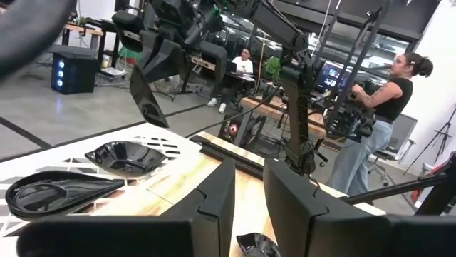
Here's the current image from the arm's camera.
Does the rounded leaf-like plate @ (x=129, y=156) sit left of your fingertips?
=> yes
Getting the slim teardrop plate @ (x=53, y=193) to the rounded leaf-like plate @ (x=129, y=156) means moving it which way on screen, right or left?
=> right
